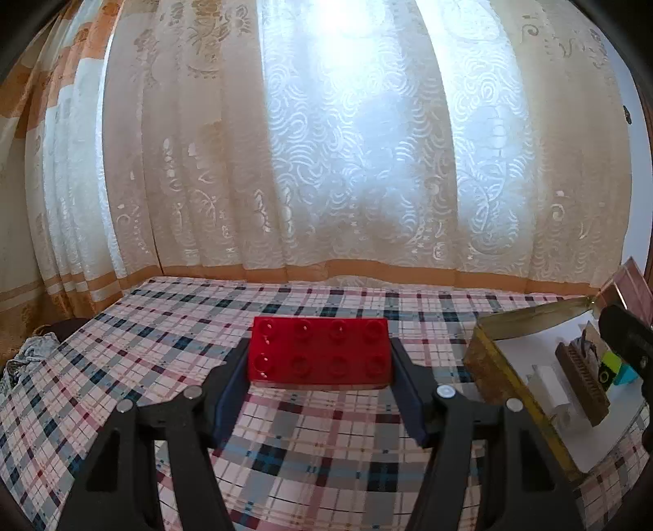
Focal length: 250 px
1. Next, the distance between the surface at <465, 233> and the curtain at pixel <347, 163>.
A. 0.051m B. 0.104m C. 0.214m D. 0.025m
C
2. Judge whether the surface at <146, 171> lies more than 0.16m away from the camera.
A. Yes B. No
A
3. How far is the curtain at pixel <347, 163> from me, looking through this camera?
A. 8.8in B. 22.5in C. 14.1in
C
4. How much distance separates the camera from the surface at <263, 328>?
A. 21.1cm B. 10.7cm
B
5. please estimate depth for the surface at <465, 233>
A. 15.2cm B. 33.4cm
B
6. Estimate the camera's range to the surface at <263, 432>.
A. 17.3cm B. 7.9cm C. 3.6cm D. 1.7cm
A
